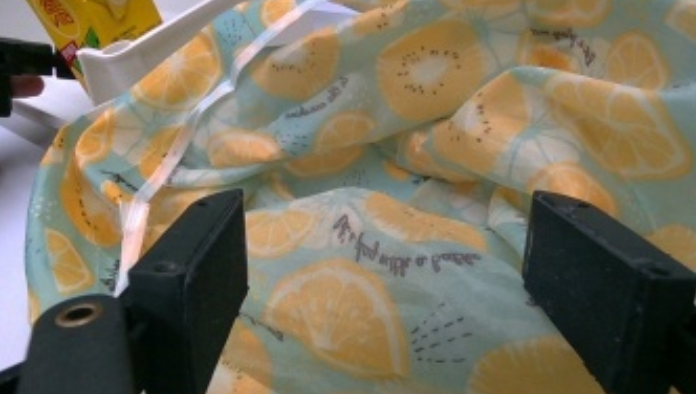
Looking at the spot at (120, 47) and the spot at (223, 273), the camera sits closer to the spot at (223, 273).
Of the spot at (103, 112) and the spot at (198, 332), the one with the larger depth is the spot at (103, 112).
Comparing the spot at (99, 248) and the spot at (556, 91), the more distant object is the spot at (99, 248).
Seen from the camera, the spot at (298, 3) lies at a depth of 20.7 cm.
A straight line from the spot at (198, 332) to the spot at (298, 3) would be 17.5 cm long.
